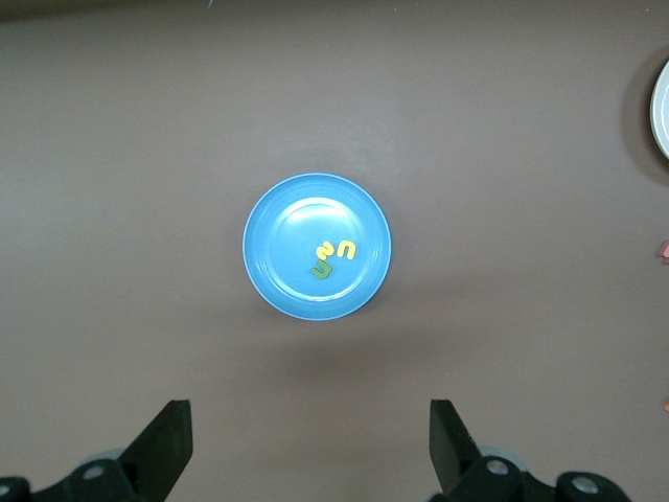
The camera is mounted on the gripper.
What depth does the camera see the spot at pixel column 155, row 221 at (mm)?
564 mm from the camera.
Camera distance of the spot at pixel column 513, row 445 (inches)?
The depth is 23.2 in.
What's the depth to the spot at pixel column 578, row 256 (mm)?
Maybe 559 mm.
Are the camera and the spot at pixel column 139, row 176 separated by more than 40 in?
no
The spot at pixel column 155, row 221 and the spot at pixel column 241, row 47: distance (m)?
Roughly 0.264 m.
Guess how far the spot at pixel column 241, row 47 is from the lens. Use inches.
Approximately 21.2 in.
